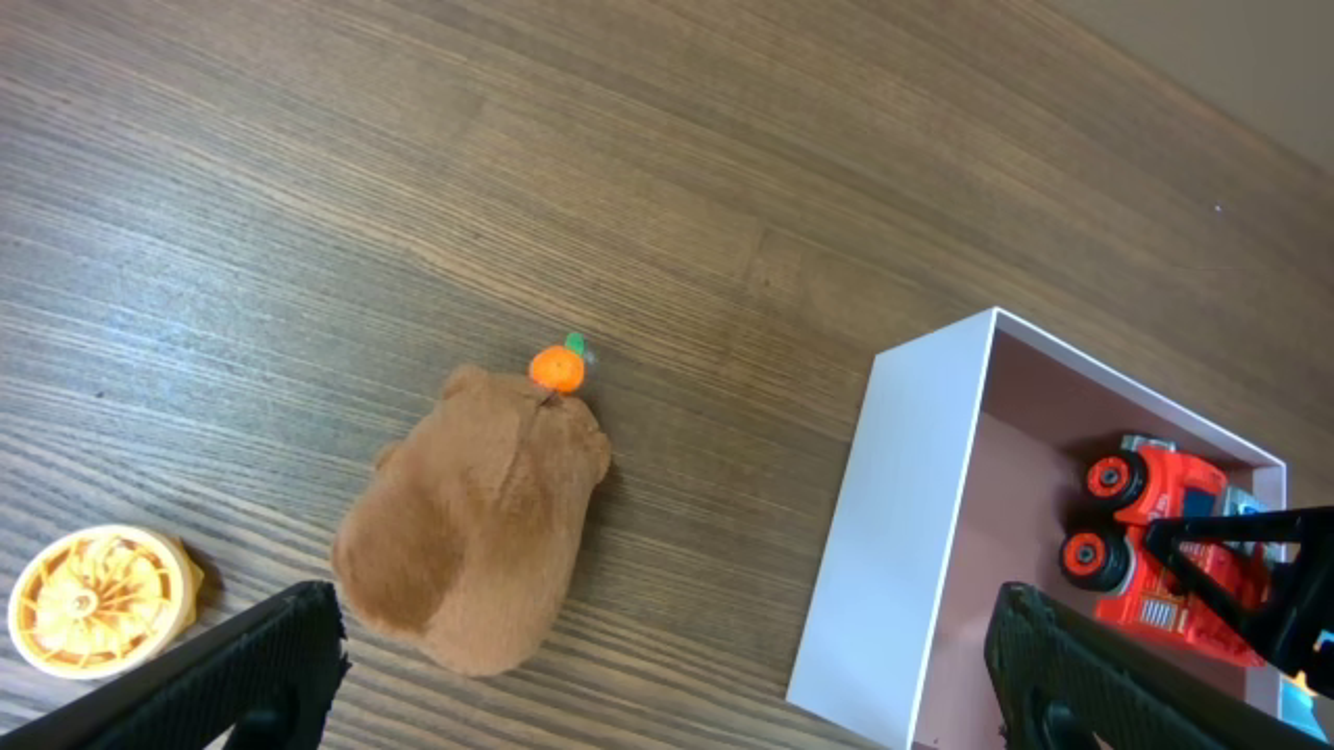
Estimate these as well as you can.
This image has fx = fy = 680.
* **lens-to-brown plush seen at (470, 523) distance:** 22 centimetres.
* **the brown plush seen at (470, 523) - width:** 8 centimetres.
